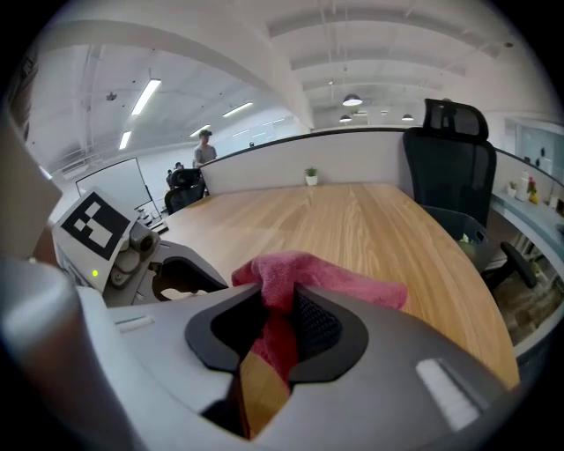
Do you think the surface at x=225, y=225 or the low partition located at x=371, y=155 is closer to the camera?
The surface at x=225, y=225, I think.
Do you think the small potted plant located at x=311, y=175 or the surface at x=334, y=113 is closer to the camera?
The small potted plant located at x=311, y=175, I think.
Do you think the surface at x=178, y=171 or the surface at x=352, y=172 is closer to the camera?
The surface at x=352, y=172, I think.
